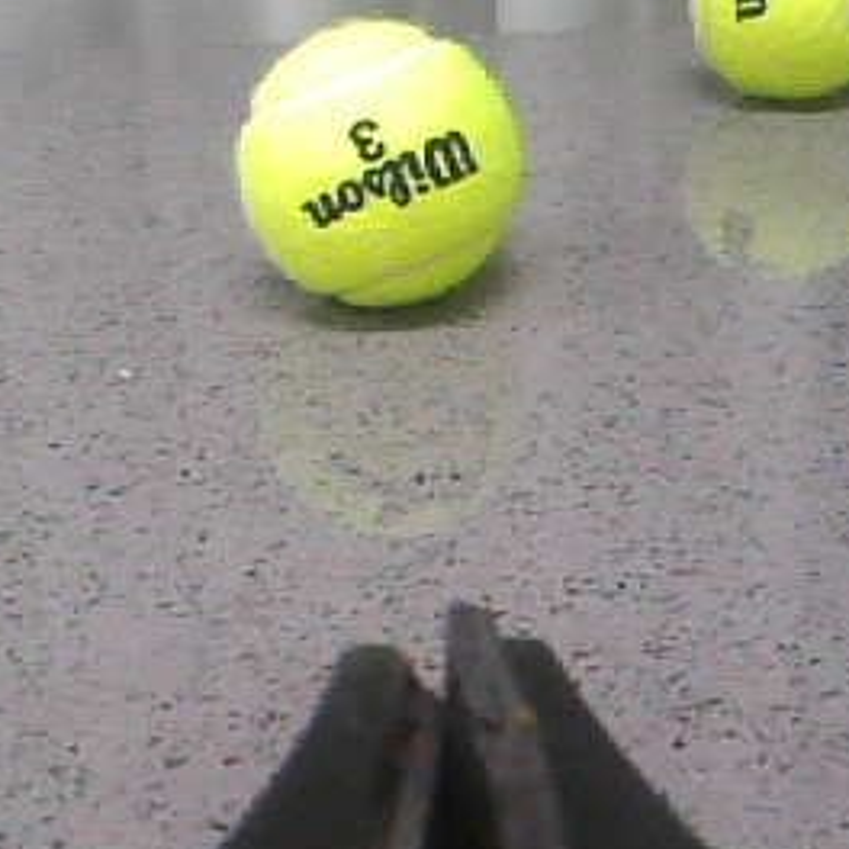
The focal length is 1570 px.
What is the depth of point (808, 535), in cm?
28.6
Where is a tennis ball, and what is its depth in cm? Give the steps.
Pixel: (381, 136)
Edges: (239, 162), (522, 162)
Span in the image = 522 - 239 = 283 px
Physical span ~ 6.7 cm
Depth = focal length * physical span / span in the image = 1570 * 6.7 / 283 = 37.2 cm
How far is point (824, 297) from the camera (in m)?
0.384
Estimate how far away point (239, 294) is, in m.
0.403
